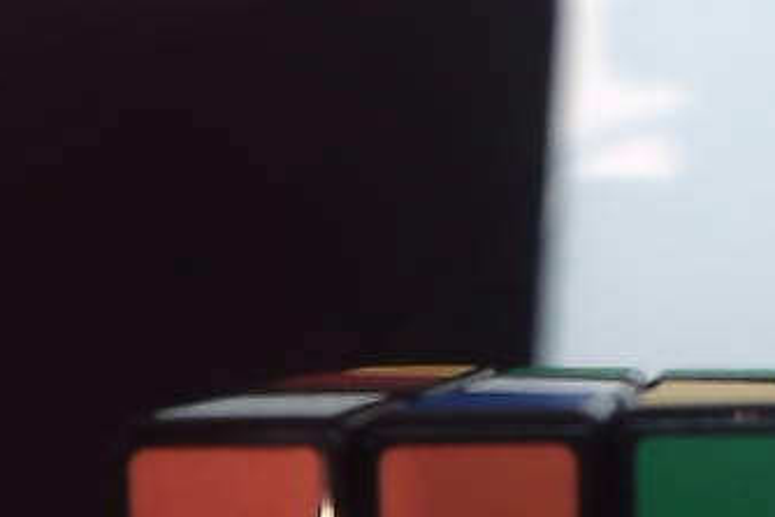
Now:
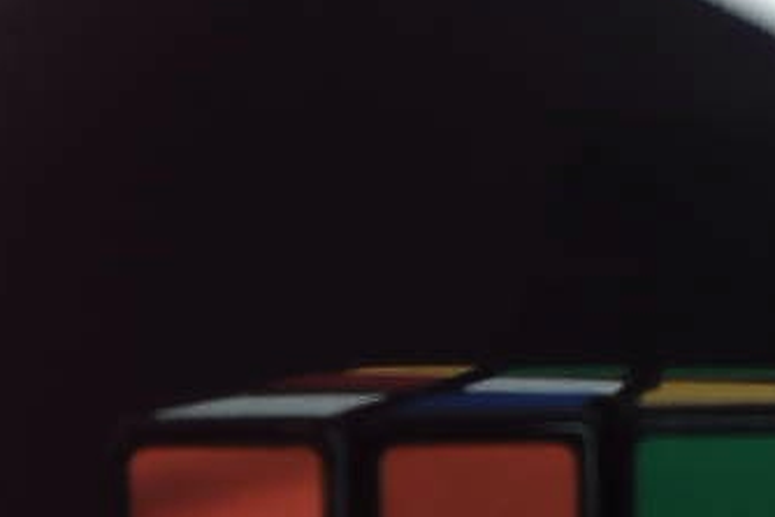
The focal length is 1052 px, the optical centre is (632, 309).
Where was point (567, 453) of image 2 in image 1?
moved
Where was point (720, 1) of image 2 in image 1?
out of view
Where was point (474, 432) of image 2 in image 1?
on the gripper
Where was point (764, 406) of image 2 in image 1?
on the gripper
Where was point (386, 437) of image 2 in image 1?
on the gripper
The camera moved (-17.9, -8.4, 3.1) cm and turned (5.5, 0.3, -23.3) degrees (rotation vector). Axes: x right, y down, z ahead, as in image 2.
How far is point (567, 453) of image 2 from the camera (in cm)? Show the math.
In image 1: it moved, so can't triangulate
Depth ≈ 8.1 cm
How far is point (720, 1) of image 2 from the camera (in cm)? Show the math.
In image 1: out of view, so can't triangulate
Depth ≈ 22.9 cm
